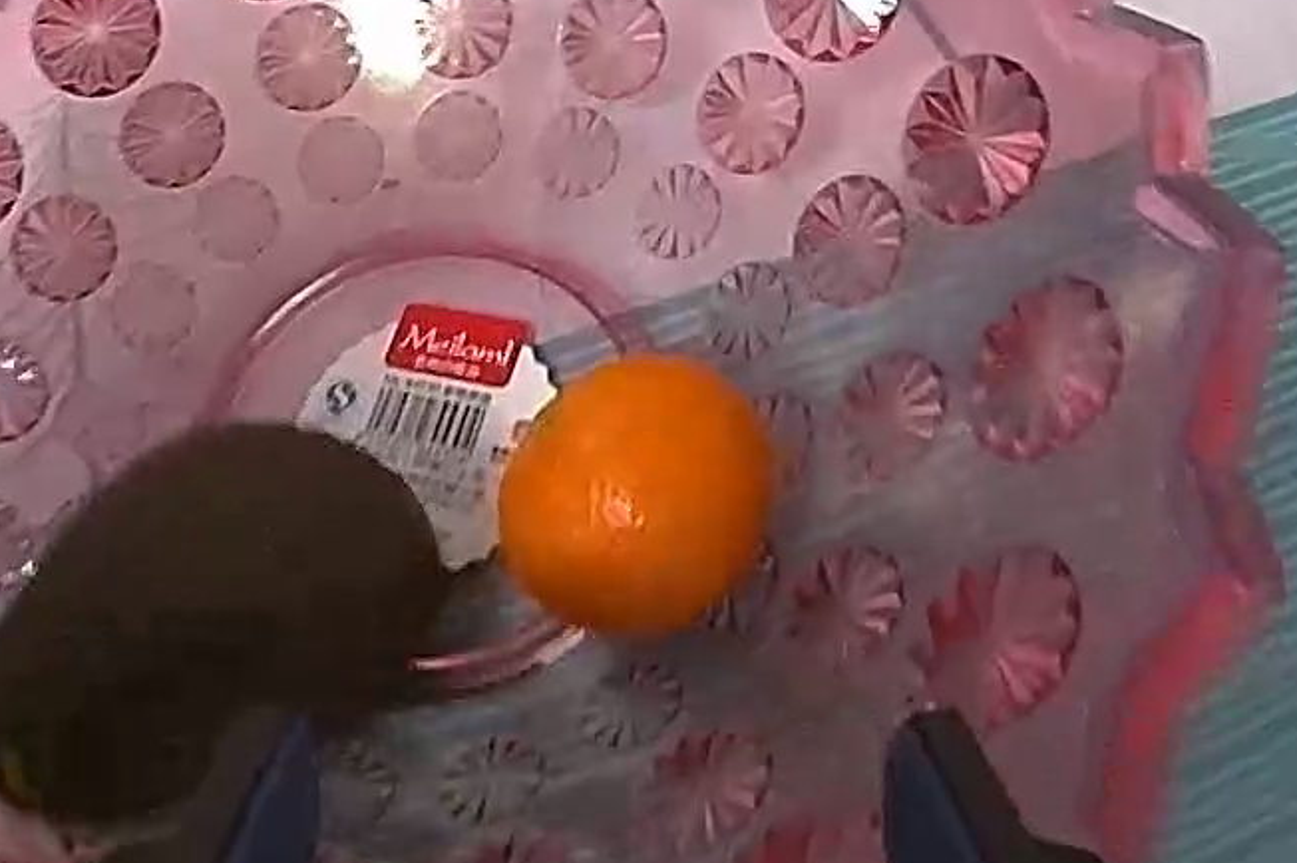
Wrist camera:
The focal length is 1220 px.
- Quick one: depth of the orange at (x=633, y=496) (metres)?
- 0.177 meters
- Do you know how wide the orange at (x=633, y=496) is (metres)?
- 0.039 meters
